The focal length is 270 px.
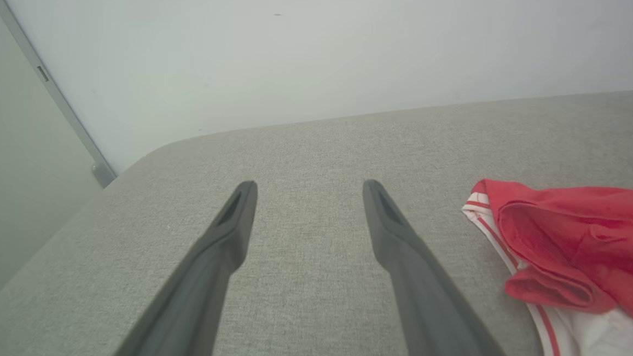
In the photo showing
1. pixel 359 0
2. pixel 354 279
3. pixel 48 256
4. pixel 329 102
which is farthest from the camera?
pixel 329 102

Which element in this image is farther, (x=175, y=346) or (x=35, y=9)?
(x=35, y=9)

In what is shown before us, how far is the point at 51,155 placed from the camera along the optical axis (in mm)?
649

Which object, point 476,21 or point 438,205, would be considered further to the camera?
point 476,21

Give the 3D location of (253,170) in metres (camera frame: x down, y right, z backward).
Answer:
(-0.010, -0.082, -0.344)

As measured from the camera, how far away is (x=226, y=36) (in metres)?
0.566

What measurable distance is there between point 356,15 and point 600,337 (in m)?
0.575

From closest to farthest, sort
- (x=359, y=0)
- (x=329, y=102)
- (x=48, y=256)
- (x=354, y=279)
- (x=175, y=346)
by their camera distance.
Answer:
(x=175, y=346), (x=354, y=279), (x=48, y=256), (x=359, y=0), (x=329, y=102)

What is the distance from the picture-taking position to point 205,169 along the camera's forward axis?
37.1 cm

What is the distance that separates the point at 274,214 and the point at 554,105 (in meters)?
0.419

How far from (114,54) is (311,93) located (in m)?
0.478

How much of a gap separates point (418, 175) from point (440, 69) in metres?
0.411

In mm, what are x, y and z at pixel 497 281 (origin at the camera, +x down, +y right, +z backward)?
(71, 124, -178)

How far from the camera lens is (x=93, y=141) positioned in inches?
30.38

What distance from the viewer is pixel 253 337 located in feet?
0.593

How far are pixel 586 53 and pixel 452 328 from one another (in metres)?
0.773

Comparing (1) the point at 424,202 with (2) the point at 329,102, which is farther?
(2) the point at 329,102

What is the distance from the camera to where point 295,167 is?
1.082ft

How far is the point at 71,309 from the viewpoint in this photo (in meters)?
0.225

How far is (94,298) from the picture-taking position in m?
0.229

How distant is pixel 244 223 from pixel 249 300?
13.8 cm

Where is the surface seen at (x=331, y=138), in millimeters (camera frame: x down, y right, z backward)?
(-59, 22, -385)

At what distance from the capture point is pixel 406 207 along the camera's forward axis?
24.3 cm
